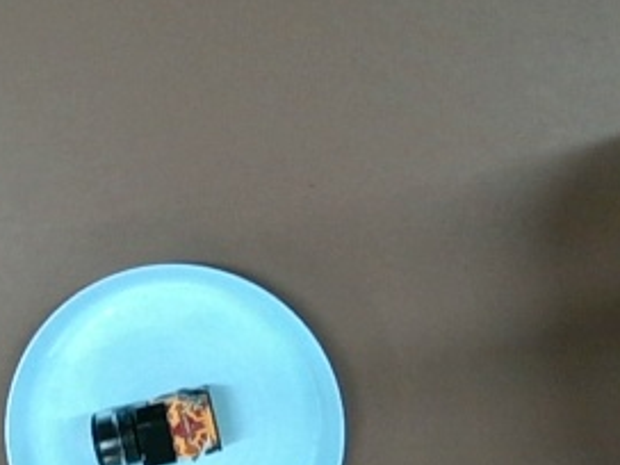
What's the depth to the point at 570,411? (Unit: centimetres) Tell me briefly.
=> Approximately 50.9 cm.
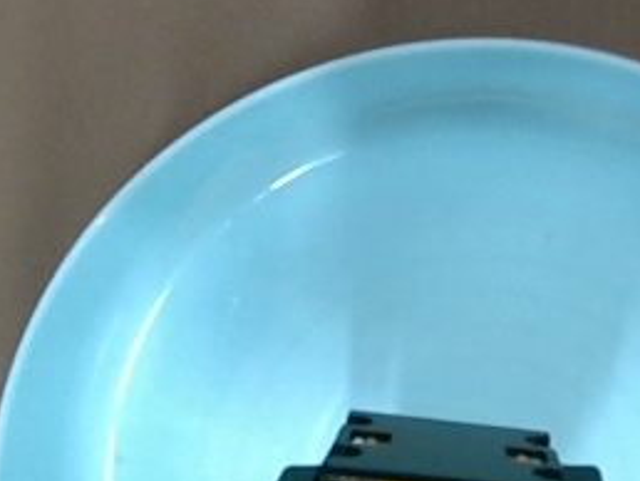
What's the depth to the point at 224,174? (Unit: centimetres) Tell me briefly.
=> Approximately 18.5 cm.
